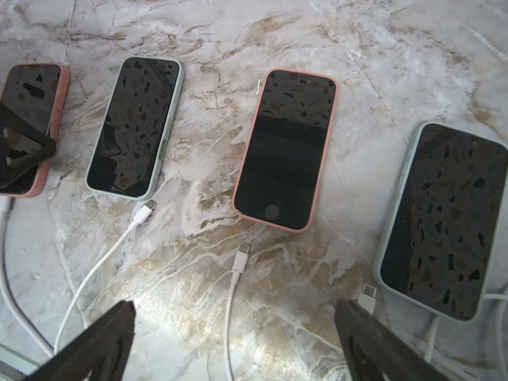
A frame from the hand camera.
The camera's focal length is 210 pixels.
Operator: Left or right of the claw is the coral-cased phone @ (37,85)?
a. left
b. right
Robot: a
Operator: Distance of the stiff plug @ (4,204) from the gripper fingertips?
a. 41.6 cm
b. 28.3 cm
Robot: b
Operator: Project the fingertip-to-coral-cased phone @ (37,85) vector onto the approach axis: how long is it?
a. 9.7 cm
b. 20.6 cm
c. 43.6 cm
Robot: b
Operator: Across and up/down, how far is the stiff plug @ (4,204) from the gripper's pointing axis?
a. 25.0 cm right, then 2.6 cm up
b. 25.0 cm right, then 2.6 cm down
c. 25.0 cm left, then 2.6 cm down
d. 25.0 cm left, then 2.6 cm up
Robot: c
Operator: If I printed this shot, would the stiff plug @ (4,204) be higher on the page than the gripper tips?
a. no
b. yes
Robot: b
